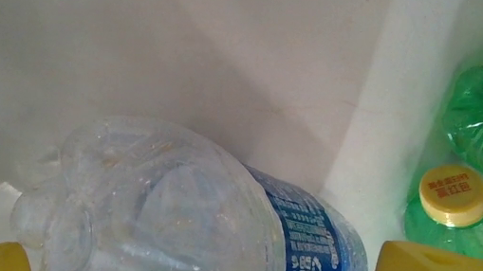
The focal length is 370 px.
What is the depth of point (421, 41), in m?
0.178
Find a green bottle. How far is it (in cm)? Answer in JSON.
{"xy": [470, 121], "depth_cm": 19.2}
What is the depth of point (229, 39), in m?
0.122
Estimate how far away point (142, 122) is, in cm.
11.9
